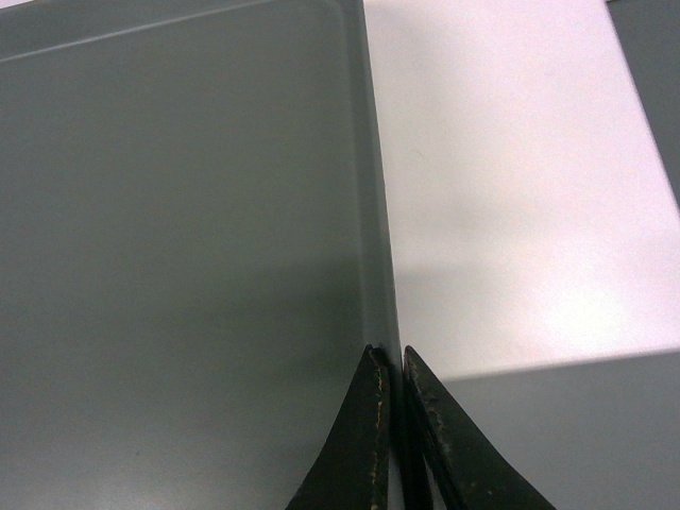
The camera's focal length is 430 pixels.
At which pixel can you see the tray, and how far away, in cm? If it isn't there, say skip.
[182, 235], 14 cm
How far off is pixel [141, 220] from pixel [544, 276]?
15 cm.
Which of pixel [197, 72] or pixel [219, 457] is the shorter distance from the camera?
Pixel [219, 457].
